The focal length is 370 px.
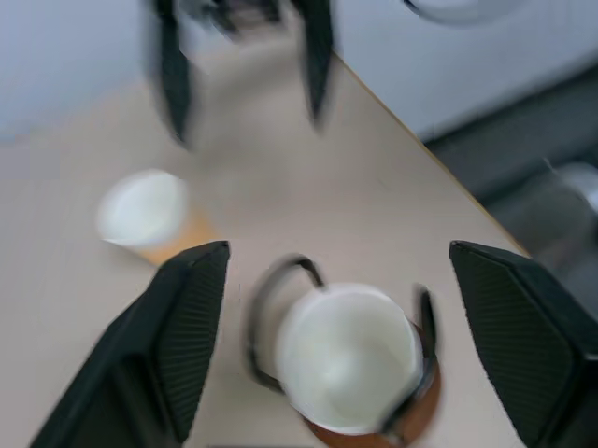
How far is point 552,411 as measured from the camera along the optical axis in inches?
2.52

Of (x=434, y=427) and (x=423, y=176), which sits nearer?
(x=434, y=427)

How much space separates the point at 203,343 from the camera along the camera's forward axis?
8.0 centimetres

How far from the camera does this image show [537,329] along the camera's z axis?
6.5 centimetres

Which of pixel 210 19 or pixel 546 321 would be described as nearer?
pixel 546 321

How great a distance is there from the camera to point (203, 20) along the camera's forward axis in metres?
0.200

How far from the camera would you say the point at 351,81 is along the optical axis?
0.420 meters

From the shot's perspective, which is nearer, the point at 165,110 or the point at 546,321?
the point at 546,321

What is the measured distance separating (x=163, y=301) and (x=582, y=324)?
0.072 metres

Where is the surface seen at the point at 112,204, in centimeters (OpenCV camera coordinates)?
(-15.8, -1.8, 31.1)

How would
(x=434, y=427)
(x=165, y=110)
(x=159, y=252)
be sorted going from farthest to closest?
(x=159, y=252)
(x=434, y=427)
(x=165, y=110)

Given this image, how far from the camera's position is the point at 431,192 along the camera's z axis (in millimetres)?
330

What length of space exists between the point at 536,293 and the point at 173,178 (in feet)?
0.929

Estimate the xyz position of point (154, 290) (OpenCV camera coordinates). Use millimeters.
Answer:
(-27, 12, 70)

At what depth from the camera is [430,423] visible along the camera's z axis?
9.29 inches

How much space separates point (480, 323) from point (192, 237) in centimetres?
27.8

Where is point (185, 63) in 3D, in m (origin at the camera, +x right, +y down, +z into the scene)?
(-0.059, -0.085, 0.191)

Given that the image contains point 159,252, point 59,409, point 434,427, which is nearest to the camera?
point 59,409

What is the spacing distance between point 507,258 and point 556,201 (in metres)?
0.391

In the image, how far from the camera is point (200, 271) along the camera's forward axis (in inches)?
3.13

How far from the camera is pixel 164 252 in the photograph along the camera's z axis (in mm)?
305

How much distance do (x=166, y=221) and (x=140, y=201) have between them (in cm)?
3.5

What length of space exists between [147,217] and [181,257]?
0.806 feet
